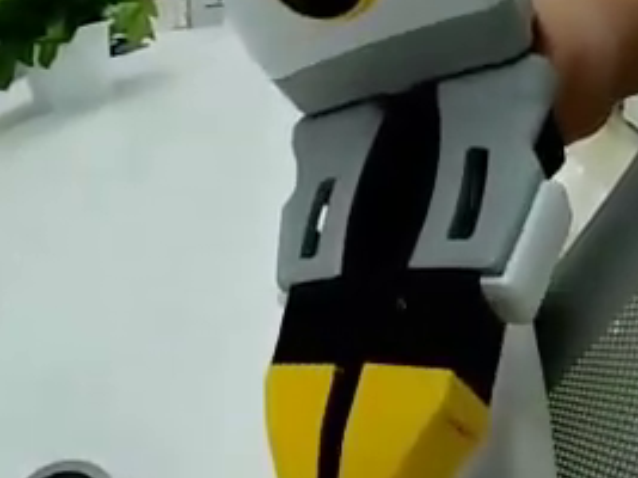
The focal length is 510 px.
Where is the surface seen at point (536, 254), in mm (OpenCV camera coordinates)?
(44, 2, 97)

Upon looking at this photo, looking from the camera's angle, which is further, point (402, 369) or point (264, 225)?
point (264, 225)

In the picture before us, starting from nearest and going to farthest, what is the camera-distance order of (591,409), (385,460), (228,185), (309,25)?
1. (385,460)
2. (309,25)
3. (591,409)
4. (228,185)

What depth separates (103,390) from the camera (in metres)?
0.19

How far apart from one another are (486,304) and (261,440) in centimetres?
10.9

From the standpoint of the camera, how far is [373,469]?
8.9 centimetres

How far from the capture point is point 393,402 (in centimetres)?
9.3

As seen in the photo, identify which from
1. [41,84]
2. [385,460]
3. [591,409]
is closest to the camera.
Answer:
[385,460]

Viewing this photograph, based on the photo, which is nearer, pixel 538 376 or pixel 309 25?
pixel 309 25

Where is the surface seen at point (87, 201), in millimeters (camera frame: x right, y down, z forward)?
(-178, -35, 366)

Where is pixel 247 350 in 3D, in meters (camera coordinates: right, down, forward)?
(-0.031, 0.047, 0.212)

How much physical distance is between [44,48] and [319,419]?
0.73 metres

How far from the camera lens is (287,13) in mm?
119

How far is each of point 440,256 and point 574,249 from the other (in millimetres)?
174

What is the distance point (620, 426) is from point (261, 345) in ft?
0.52

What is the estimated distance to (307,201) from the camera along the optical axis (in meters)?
0.14

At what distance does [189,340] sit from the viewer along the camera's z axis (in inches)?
8.63

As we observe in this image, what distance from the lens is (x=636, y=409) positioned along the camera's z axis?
0.552ft

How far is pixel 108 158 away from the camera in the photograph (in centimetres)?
45.1

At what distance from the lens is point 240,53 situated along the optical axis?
969 mm

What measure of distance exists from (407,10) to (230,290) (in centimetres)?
17.3

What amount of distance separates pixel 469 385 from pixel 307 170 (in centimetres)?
8.1
